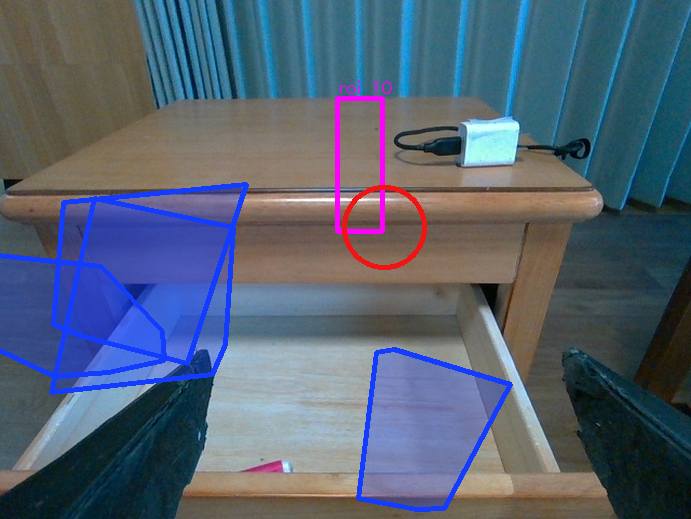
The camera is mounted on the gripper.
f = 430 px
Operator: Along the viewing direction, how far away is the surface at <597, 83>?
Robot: About 44in
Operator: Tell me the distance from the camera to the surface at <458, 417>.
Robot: About 15in
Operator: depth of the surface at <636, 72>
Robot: About 43in
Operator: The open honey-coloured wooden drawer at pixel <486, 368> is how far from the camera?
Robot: About 15in
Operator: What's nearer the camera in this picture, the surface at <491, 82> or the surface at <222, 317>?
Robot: The surface at <222, 317>
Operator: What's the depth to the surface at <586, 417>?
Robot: About 4in
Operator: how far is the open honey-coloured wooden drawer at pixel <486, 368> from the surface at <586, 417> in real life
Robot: About 13in
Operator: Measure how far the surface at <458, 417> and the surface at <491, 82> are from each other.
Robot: About 41in
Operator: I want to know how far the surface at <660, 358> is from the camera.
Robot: About 24in
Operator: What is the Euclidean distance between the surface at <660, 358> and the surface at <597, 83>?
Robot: About 33in
